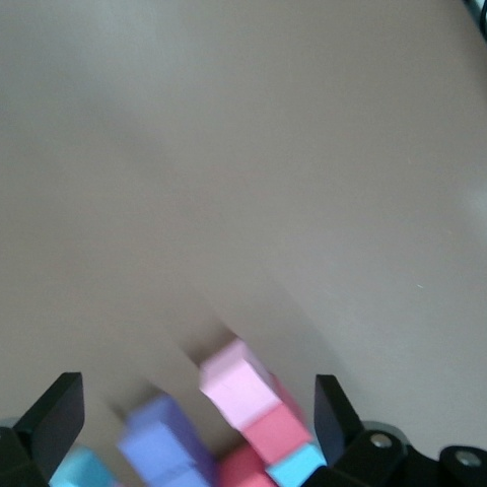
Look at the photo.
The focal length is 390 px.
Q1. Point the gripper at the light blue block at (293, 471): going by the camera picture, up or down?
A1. down

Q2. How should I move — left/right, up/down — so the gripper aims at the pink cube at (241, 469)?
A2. 33 millimeters right and 236 millimeters down

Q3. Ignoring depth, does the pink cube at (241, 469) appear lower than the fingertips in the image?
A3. yes

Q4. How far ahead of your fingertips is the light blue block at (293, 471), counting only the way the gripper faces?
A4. 248 millimeters

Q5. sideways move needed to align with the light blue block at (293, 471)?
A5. 87 millimeters right

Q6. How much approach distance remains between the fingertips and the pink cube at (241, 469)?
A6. 295 millimeters

